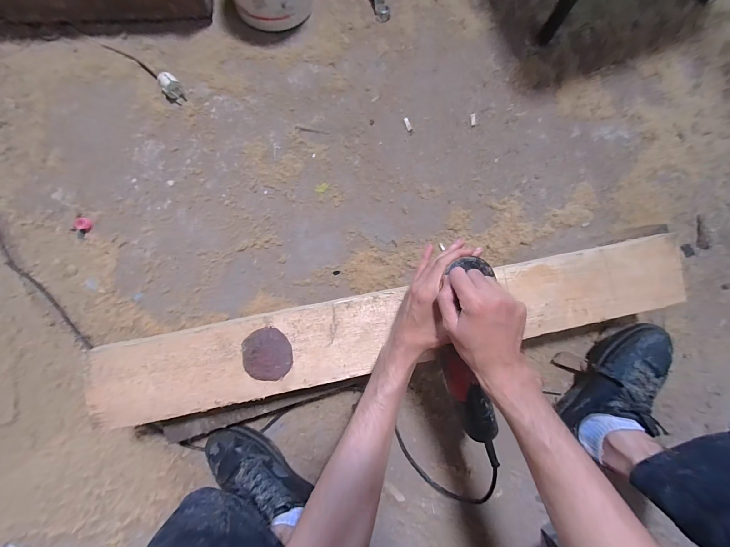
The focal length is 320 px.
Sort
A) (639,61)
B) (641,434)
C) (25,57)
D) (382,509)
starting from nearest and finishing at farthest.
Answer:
(641,434)
(382,509)
(25,57)
(639,61)

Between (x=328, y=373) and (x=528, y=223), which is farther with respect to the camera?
(x=528, y=223)

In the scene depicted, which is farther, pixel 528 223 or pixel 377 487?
pixel 528 223

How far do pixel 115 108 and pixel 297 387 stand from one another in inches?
25.71

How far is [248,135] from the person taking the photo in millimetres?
656

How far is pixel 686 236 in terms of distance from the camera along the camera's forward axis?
666 millimetres

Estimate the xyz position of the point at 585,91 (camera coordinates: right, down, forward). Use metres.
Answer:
(0.515, -0.425, 0.737)

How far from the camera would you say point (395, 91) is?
0.673m

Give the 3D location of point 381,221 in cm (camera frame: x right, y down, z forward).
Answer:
(3.3, -10.7, 65.0)

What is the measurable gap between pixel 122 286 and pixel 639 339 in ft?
3.185

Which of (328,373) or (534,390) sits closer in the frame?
(534,390)

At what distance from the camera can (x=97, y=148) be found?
62.3 cm

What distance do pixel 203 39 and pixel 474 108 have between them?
0.609 m

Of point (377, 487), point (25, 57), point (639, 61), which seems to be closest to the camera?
point (377, 487)

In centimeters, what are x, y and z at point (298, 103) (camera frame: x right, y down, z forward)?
(-14.0, -36.1, 66.9)

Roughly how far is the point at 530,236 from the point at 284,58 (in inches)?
25.57

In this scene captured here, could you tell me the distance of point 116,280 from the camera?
0.617m

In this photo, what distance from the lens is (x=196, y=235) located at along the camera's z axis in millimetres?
625

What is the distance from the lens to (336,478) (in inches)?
12.48

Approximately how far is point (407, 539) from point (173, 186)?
0.818 m

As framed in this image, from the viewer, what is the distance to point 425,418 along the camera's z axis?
61.6cm

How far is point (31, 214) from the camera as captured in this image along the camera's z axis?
24.37 inches

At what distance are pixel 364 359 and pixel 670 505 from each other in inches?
17.53
